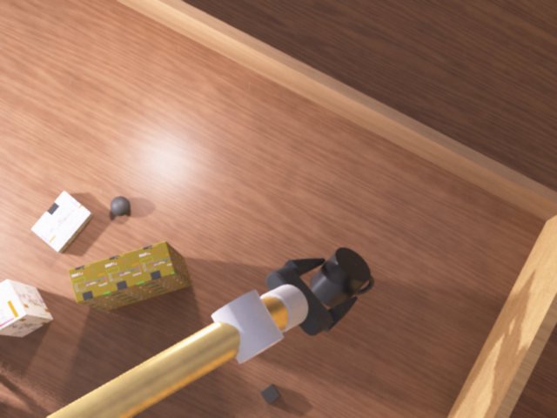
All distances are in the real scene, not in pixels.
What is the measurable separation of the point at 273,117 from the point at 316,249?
0.913 feet

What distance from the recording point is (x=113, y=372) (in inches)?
87.16

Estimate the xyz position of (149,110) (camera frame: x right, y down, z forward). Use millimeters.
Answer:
(-260, -199, 2285)

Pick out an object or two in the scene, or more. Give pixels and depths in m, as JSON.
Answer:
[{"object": "box", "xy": [63, 222], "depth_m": 2.223}]

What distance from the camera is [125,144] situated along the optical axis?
7.470 feet

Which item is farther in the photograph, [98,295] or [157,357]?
[98,295]

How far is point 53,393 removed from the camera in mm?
2211

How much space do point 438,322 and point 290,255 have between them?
0.32 metres

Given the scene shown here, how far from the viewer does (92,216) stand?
88.74 inches

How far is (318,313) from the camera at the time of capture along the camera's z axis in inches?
73.13

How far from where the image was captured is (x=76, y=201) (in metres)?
2.23

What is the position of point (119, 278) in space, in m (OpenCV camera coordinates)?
(-0.273, 0.119, 1.953)

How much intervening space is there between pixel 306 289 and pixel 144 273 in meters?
0.29

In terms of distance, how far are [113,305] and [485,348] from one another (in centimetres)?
71.3

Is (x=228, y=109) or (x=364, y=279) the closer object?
(x=364, y=279)

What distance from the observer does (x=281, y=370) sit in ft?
7.24

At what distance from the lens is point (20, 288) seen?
2.09 m

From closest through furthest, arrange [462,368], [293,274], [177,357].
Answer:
[177,357] < [293,274] < [462,368]
